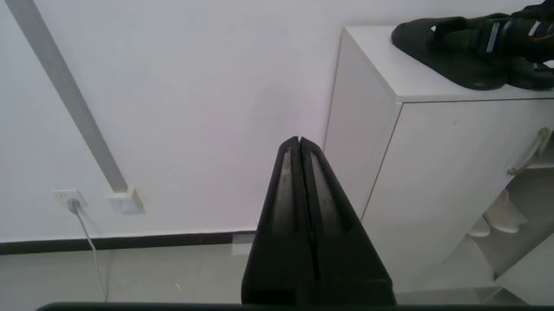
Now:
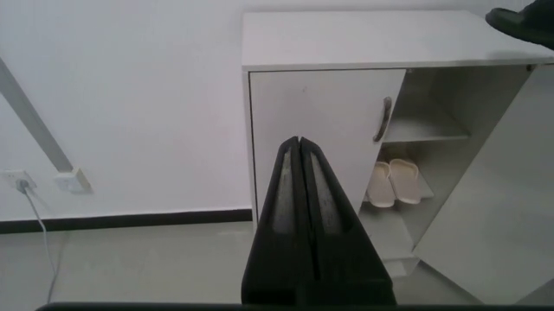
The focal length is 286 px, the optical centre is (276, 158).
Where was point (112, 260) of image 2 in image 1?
[163, 282]
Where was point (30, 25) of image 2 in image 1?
[108, 41]
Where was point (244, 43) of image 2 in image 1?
[375, 65]
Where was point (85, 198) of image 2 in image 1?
[136, 217]
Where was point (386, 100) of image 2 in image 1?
[541, 132]
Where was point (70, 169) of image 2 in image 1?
[125, 189]
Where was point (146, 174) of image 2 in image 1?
[204, 194]
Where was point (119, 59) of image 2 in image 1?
[195, 75]
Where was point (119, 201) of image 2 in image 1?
[172, 221]
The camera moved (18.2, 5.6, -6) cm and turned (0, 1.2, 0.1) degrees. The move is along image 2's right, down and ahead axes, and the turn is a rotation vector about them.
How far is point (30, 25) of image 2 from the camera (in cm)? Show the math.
In image 1: (108, 41)
Lens distortion: small
Without the rotation = (108, 41) rotated by (0, -1.2, -0.1) degrees = (100, 40)
Parallax in x = 100 - 30 = 70 px
Pixels from centre = 100 - 276 = -176 px
Depth = (focal length * move right - pixels from centre * move ahead) / parallax = (286 * 18.2 - (-176) * (-6)) / 70 = (5205.2 - 1056) / 70 = 4149.2 / 70 = 59.3 cm
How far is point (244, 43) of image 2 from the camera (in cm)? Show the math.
In image 1: (375, 65)
Lens distortion: small
Without the rotation = (375, 65) rotated by (0, -1.2, -0.1) degrees = (368, 65)
Parallax in x = 368 - 244 = 124 px
Pixels from centre = 368 - 276 = 92 px
Depth = (focal length * move right - pixels from centre * move ahead) / parallax = (286 * 18.2 - 92 * (-6)) / 124 = (5205.2 - (-552)) / 124 = 5757.2 / 124 = 46.4 cm
